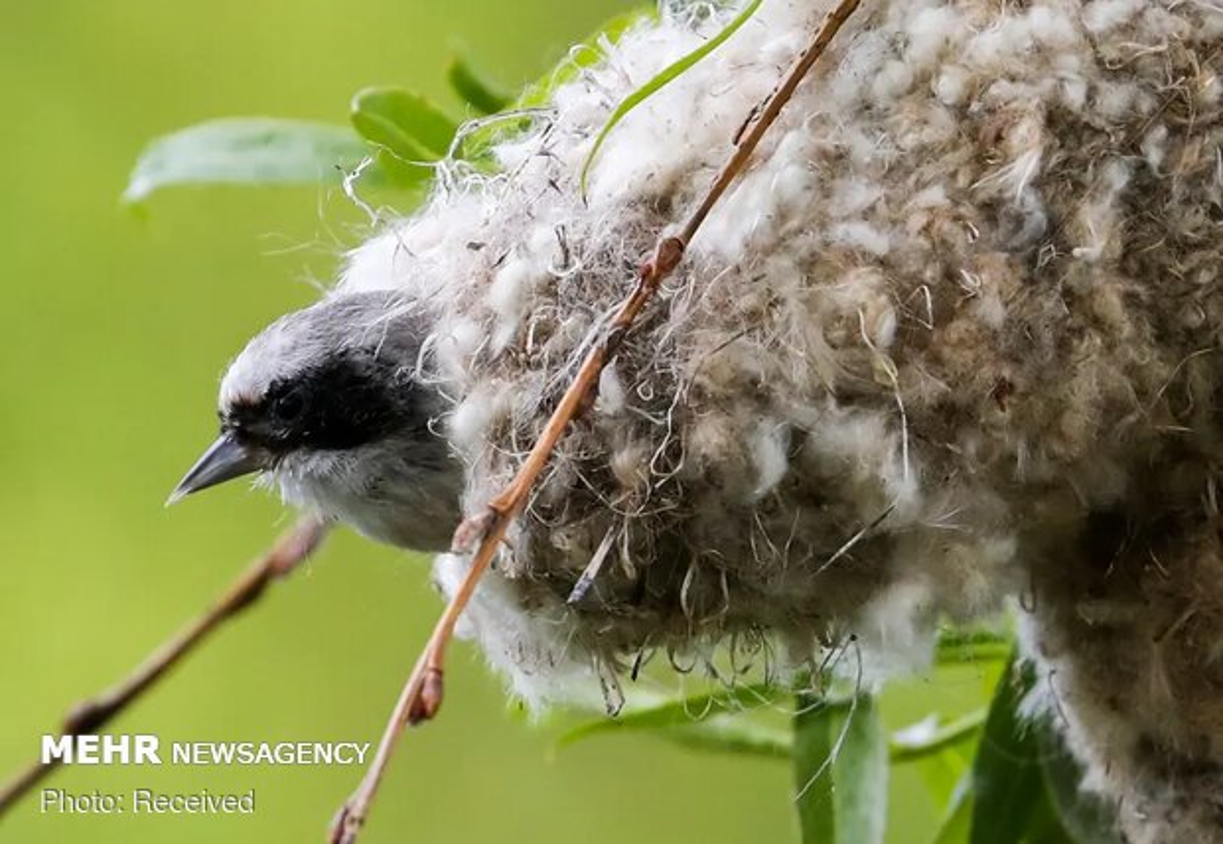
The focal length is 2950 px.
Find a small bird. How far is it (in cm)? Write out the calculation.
Location: (340, 421)
Endpoints: (249, 344), (456, 523)
Size in the image = √((456 - 249)² + (523 - 344)²) = 274 px
Actual size ≈ 2.9 cm
Depth = focal length · actual size / size in the image = 2950 · 2.9 / 274 = 31.2 cm
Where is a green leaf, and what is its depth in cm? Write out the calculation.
Location: (245, 154)
Endpoints: (133, 170), (365, 146)
Size in the image = √((365 - 133)² + (170 - 146)²) = 233 px
Actual size ≈ 2.8 cm
Depth = focal length · actual size / size in the image = 2950 · 2.8 / 233 = 35.5 cm
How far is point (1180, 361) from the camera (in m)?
0.283
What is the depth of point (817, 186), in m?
0.283
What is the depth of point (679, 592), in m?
0.288
